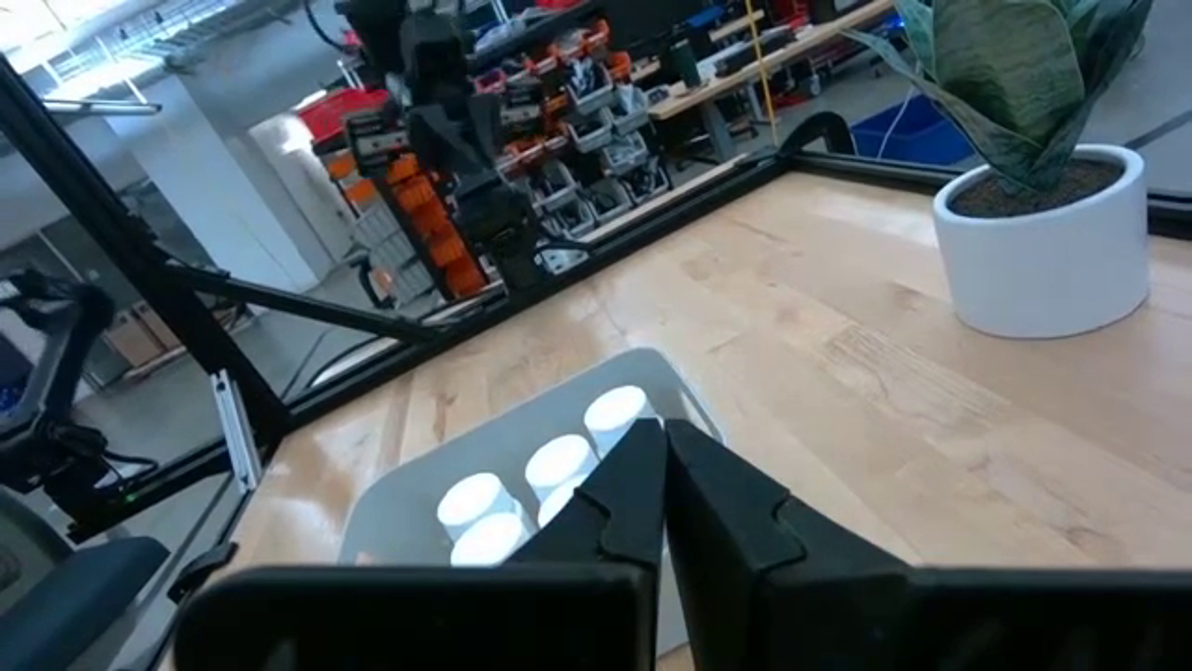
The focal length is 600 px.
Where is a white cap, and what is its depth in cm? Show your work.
Pixel: (565, 457)
Edges: (528, 481), (589, 446)
Apparent span = √((589 - 528)² + (481 - 446)²) = 70 px
True span ≈ 3.5 cm
Depth = focal length · true span / apparent span = 600 · 3.5 / 70 = 30.0 cm
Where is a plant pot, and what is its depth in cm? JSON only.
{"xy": [1049, 269], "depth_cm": 30.6}
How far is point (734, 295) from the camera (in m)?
0.538
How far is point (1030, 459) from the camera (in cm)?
27.0
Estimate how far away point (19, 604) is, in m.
1.615
